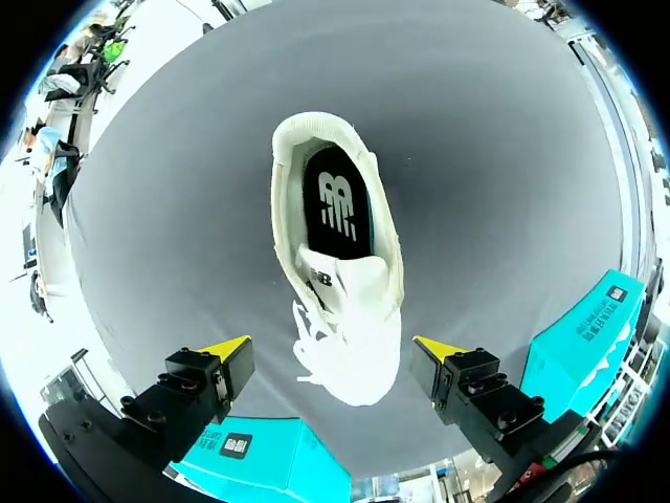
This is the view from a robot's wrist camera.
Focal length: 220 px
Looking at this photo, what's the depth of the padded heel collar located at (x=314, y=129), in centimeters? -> 10.9 cm
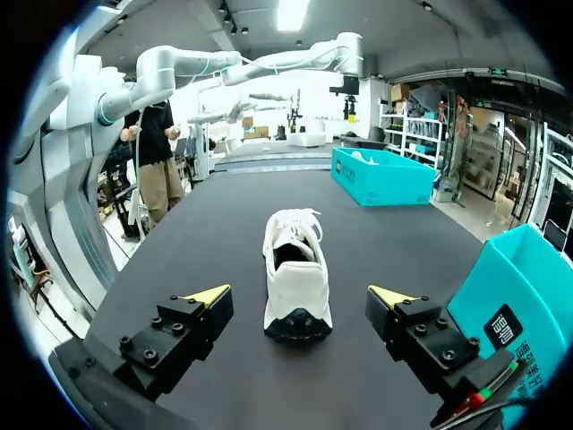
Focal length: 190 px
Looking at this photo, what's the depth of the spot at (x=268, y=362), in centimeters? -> 18.0 cm
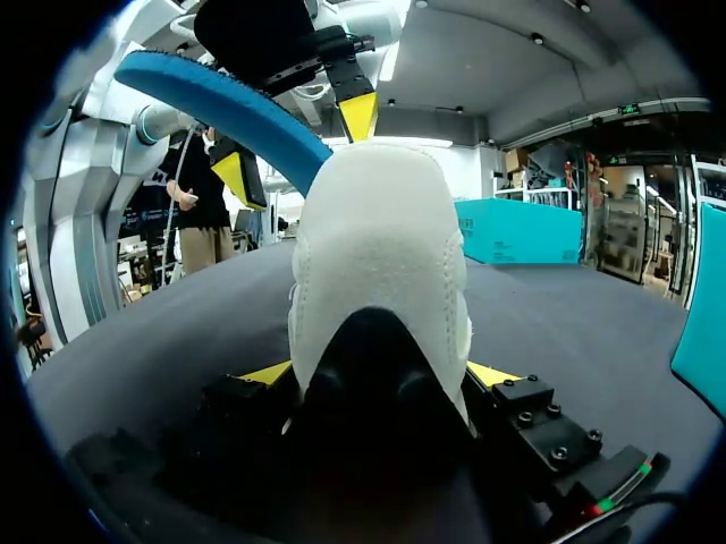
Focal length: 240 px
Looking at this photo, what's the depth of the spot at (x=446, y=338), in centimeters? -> 7.8 cm
